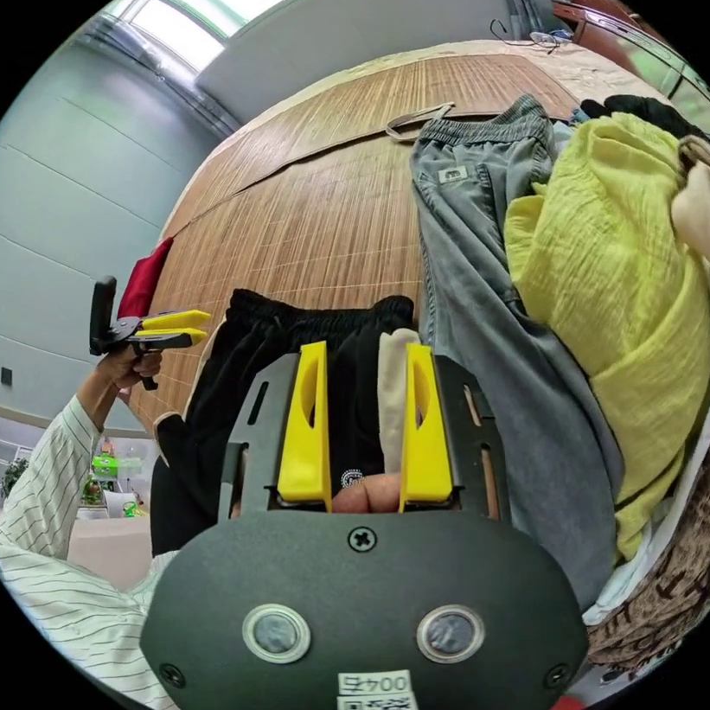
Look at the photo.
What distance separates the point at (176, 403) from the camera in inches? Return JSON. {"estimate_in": 22.2}
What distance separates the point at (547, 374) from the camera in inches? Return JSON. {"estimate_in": 6.1}
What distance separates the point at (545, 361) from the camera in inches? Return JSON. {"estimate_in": 6.1}
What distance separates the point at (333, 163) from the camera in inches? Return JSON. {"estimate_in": 20.1}
